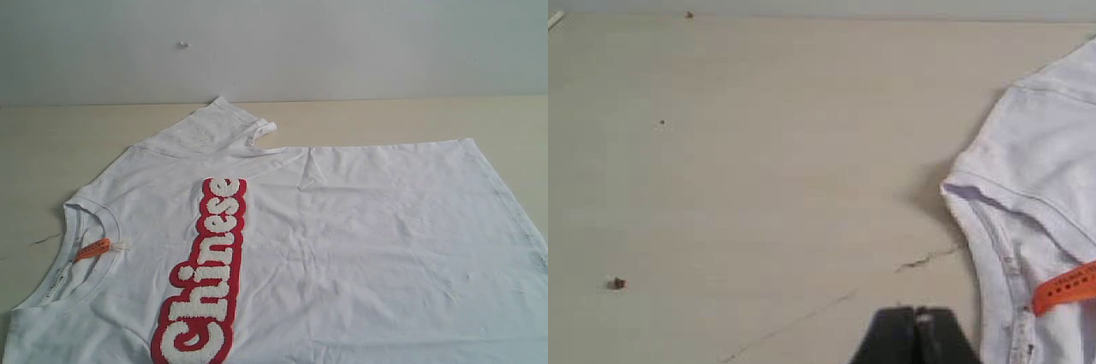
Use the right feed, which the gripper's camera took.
> Could you work out how far sideways the hand must move to line up with the orange neck tag at (1079, 285) in centimeters? Answer in a sentence.
With respect to the gripper tips, the lateral displacement of the orange neck tag at (1079, 285) is 8.5 centimeters right.
> For the thin crack at (927, 256), what's the left/right correction for the gripper in centimeters? Answer in a sentence.
The side-to-side move that centers the gripper on the thin crack at (927, 256) is 0.8 centimeters right.
> How far forward of the tool tip is the orange neck tag at (1079, 285), along the tool axis in centimeters? Answer in a sentence.
The orange neck tag at (1079, 285) lies ahead of the gripper tips, along the gripper axis, by 20.6 centimeters.
> Estimate how much forward motion is left before the fingertips come level with the thin crack at (927, 256). I need it in centimeters. Answer in a sentence.
Looking down the gripper's axis, the fingertips are behind the thin crack at (927, 256) by 24.6 centimeters.
